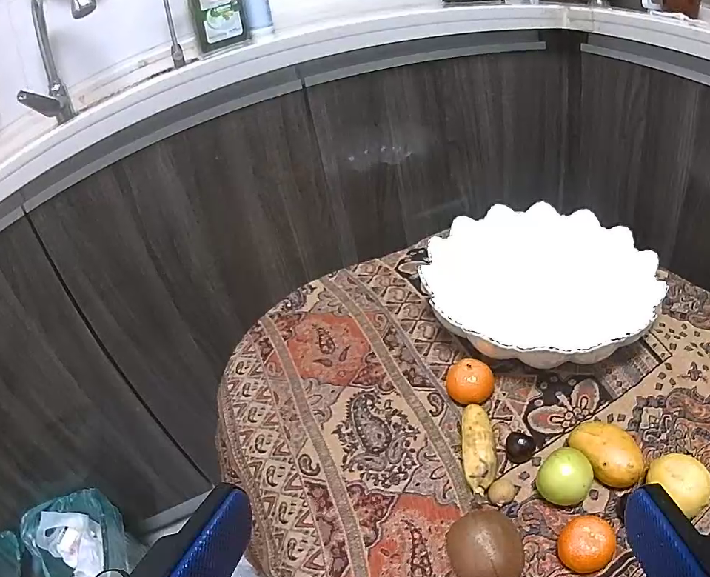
<question>Tell me if the surface at (235, 68) is beyond 26 centimetres from the camera.</question>
<answer>yes</answer>
<question>Roughly how far is the surface at (691, 59) from the surface at (128, 500) in the actual scene? Reply in plain English.</question>
<answer>Somewhere around 121.1 centimetres.</answer>
<question>Distance, the surface at (354, 375) to the surface at (268, 86)? Reply in plain English.</question>
<answer>Approximately 37.5 centimetres.</answer>
<question>How far away from the viewer does the surface at (128, 500) sit? Reply in plain English.</question>
<answer>Roughly 78.0 centimetres.</answer>
<question>Work out how far the surface at (129, 493) is from the camera's viewpoint. Reply in plain English.</question>
<answer>Somewhere near 77.3 centimetres.</answer>
